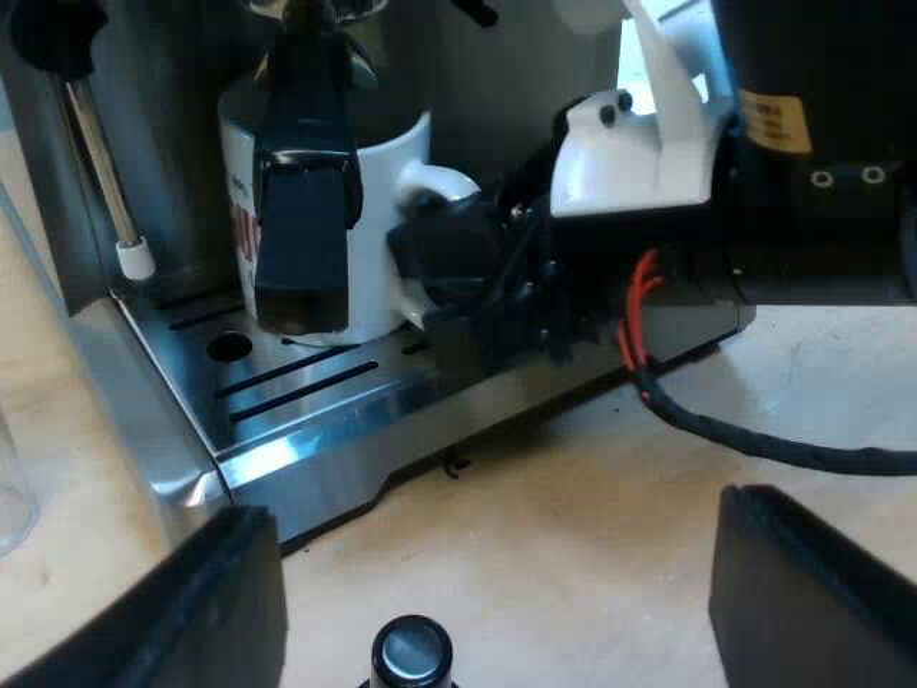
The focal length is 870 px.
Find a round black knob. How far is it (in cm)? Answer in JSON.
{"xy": [413, 652], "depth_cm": 26.0}
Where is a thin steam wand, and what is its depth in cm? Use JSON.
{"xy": [98, 158], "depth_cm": 32.5}
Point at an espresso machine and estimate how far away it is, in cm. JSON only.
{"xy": [165, 129], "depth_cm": 34.3}
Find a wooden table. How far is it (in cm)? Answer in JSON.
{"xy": [602, 488], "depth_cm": 40.1}
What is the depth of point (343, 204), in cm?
21.0
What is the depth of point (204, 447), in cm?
32.6
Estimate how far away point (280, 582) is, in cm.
12.1
